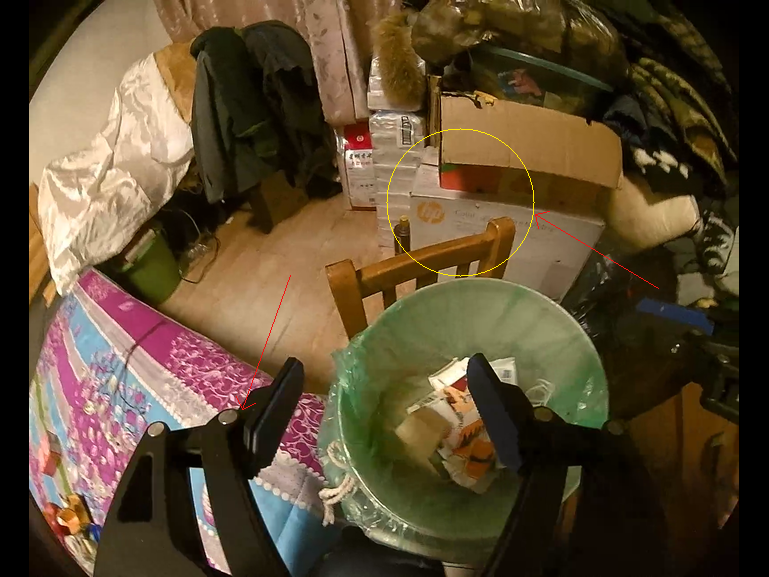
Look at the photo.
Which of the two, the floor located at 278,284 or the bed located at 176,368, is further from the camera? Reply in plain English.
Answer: The floor is the more distant one.
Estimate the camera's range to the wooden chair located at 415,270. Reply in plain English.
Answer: Around 32.4 cm.
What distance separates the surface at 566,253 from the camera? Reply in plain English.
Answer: Depth: 57.4 cm.
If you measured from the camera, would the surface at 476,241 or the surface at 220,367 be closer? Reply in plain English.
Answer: The surface at 220,367.
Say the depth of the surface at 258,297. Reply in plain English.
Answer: I'd estimate 99.3 cm.
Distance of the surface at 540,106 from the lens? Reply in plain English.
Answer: It's about 34.9 cm away.
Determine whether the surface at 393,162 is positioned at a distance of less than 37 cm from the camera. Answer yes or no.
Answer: No
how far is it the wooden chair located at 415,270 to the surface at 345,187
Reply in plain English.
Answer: Best guess: 102.5 cm.
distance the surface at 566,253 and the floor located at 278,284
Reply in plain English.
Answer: Best guess: 100.1 cm.
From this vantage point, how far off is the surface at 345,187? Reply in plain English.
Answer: Roughly 120.4 cm.
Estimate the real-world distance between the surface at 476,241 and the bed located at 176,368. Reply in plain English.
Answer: My estimate is 40.9 cm.
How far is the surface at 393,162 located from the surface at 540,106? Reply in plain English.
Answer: Somewhere around 53.4 cm.
